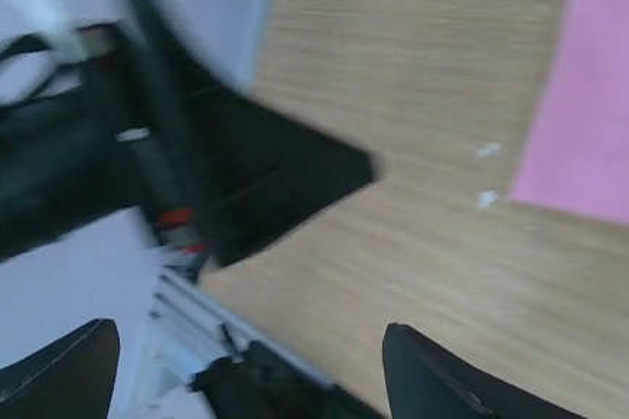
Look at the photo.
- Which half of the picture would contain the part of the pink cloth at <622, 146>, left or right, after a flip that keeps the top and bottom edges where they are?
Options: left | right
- left
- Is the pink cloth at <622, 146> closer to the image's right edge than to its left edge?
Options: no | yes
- yes
